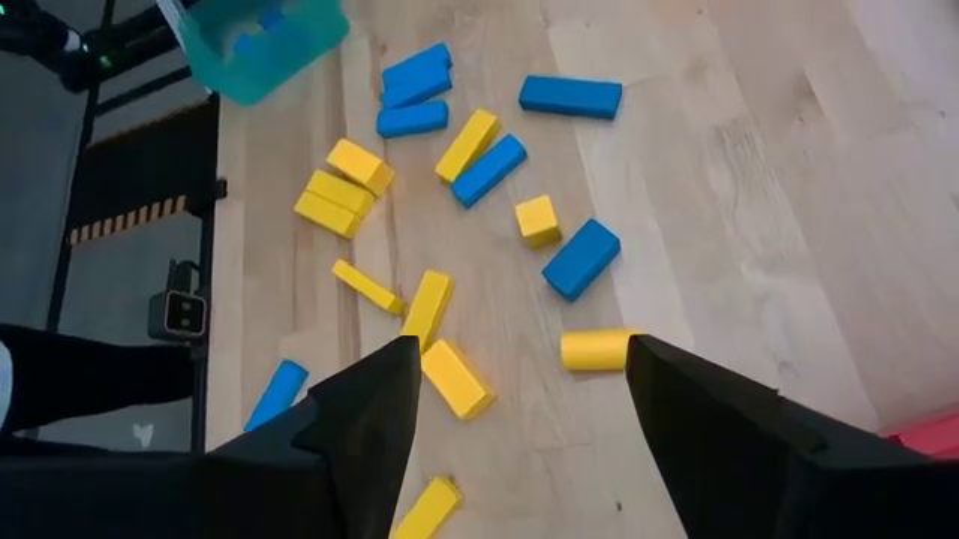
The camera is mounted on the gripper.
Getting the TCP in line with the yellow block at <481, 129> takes 1.1 cm left and 2.1 cm up.
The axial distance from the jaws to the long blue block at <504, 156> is 35.5 cm.
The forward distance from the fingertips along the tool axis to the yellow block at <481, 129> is 38.0 cm.
